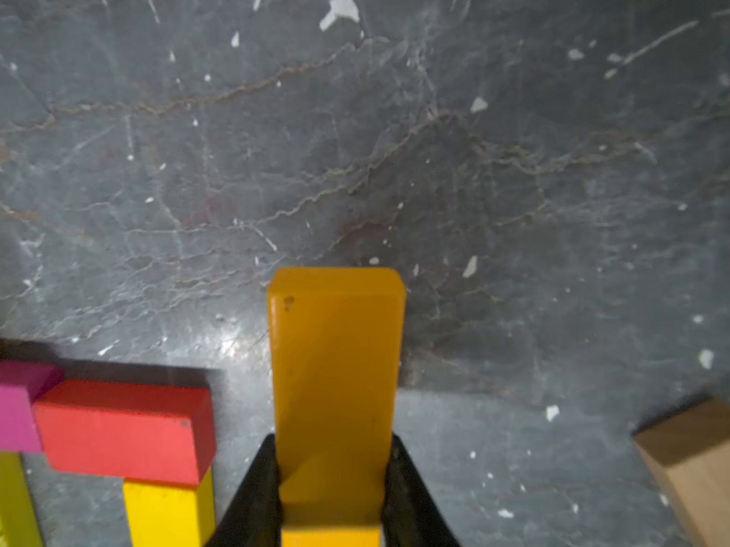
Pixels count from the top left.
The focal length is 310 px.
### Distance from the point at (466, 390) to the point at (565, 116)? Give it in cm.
8.7 cm

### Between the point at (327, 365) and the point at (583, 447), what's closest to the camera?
The point at (327, 365)

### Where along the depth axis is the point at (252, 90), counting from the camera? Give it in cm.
8.9 cm

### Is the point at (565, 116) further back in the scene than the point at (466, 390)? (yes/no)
No

